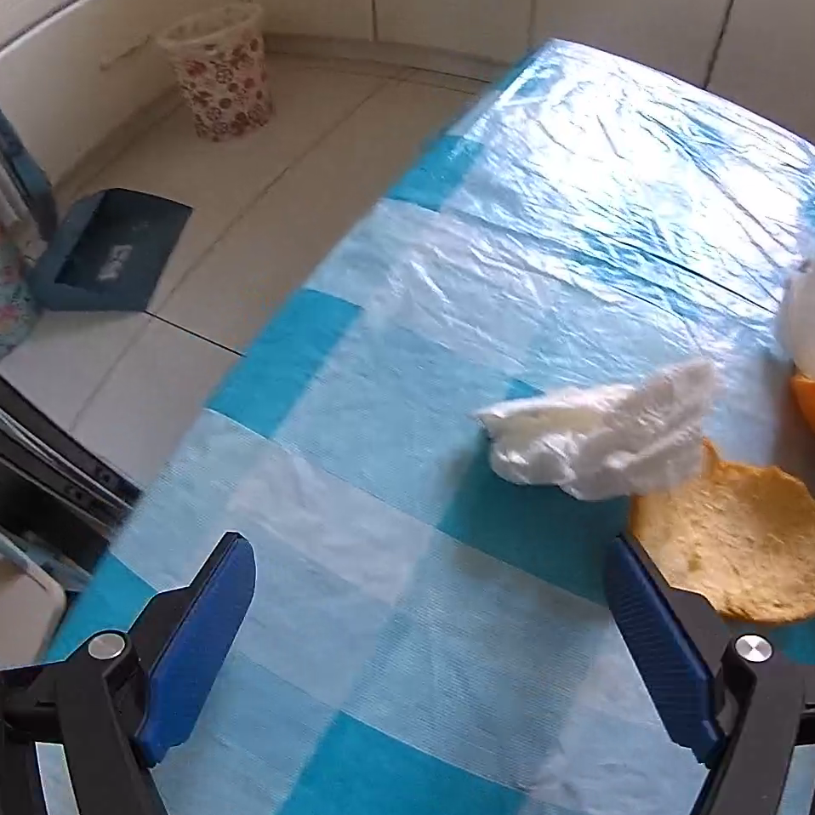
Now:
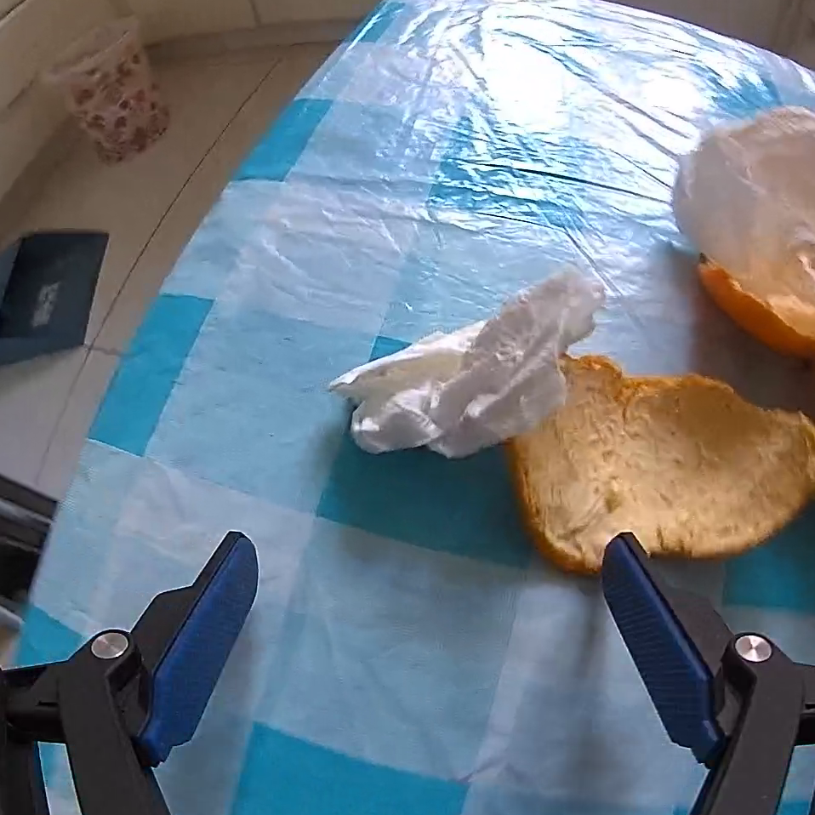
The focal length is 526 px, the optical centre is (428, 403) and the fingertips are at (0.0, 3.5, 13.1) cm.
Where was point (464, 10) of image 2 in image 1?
[610, 85]
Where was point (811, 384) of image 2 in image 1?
out of view
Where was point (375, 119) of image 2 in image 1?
[525, 173]
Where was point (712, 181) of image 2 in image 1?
out of view
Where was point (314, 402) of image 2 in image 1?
[444, 425]
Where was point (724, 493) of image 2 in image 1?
[783, 572]
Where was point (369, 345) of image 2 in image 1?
[504, 385]
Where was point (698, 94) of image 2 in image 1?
[804, 211]
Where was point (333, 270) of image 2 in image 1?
[477, 307]
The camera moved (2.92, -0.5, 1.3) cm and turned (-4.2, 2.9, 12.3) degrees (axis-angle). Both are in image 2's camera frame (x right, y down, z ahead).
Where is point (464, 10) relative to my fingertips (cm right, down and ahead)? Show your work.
In image 1: (610, 85)
Lens distortion: too large to triangulate
Estimated depth ≈ 22.8 cm
Right of the camera ≈ 2.0 cm
Down from the camera ≈ -21.5 cm
Offset = (right, down, depth) - fingertips = (2.0, -21.5, 22.8) - (0.0, 3.5, 13.1) = (2.0, -25.0, 9.7) cm
Between the fingers? no
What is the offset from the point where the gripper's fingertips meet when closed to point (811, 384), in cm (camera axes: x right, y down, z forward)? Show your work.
In image 1: out of view, so can't triangulate
Estimated depth ≈ 13.6 cm
Right of the camera ≈ 12.3 cm
Down from the camera ≈ -0.6 cm
Offset = (right, down, depth) - fingertips = (12.3, -0.6, 13.6) - (0.0, 3.5, 13.1) = (12.3, -4.1, 0.5) cm
Between the fingers? no
